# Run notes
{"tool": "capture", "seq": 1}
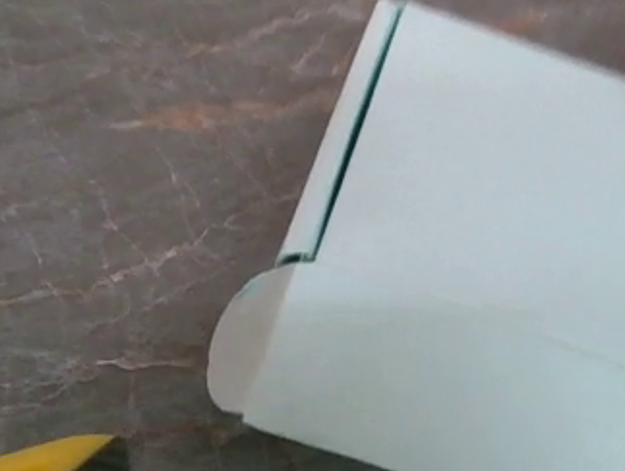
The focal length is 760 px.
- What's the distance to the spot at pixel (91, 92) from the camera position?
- 25.0 cm
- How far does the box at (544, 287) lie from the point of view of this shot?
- 18.9 cm
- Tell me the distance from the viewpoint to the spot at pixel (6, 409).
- 19.5 cm
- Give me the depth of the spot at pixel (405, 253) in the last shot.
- 18.8 cm
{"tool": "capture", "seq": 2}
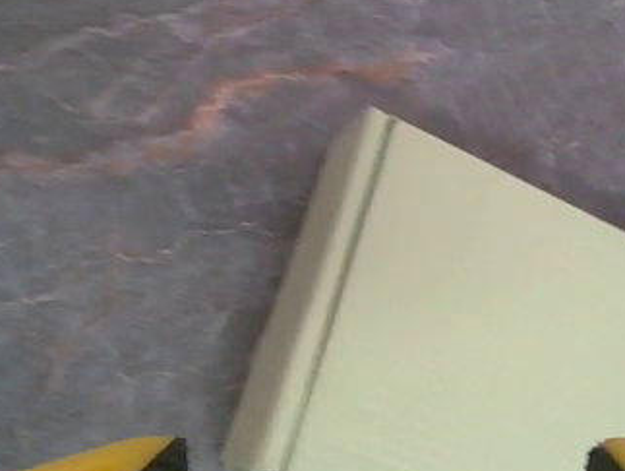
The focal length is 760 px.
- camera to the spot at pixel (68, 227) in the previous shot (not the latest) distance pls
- 22.4 cm
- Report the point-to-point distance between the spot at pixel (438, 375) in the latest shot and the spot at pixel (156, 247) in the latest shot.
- 8.8 cm
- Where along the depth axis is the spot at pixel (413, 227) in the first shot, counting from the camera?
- 19.2 cm
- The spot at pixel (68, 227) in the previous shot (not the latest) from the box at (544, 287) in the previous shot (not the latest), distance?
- 13.3 cm
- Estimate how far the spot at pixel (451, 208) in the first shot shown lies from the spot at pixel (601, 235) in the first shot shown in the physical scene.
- 4.2 cm
